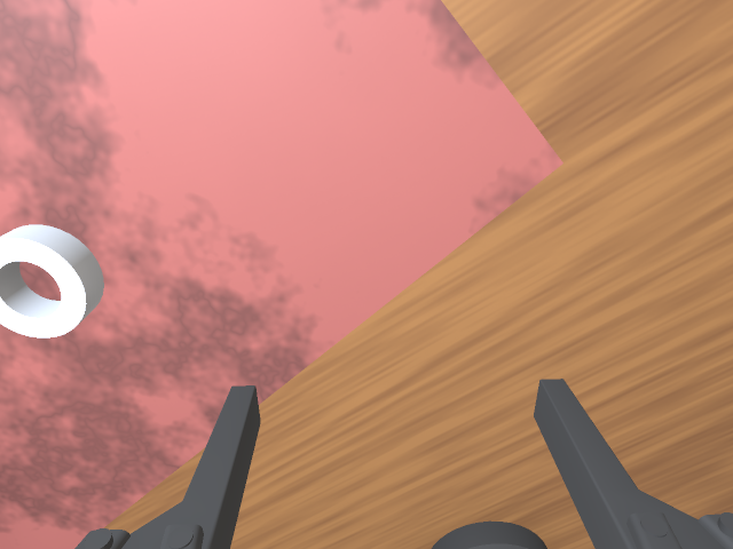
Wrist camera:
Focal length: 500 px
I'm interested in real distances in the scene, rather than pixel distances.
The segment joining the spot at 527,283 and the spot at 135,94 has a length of 21.6 centimetres.
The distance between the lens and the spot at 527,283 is 27.1 centimetres.
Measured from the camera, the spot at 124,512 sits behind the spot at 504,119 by 11.2 centimetres.
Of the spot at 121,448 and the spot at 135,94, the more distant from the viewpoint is the spot at 121,448.
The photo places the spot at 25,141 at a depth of 24.0 centimetres.
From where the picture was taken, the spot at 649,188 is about 24.8 centimetres away.
